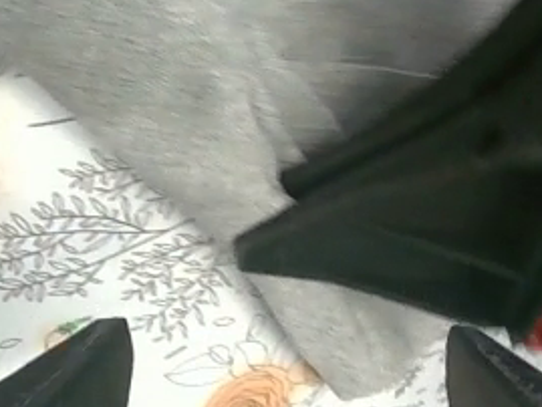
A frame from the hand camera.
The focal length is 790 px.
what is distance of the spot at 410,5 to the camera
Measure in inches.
It's 9.8 inches away.
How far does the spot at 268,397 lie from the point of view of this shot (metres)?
Roughly 0.299 metres from the viewpoint.
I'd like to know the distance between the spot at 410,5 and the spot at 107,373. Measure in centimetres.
About 16.4 centimetres apart.
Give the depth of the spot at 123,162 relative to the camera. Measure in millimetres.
Roughly 220 millimetres.
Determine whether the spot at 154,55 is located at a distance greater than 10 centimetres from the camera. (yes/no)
yes
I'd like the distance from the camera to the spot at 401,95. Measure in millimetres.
That's 262 millimetres.
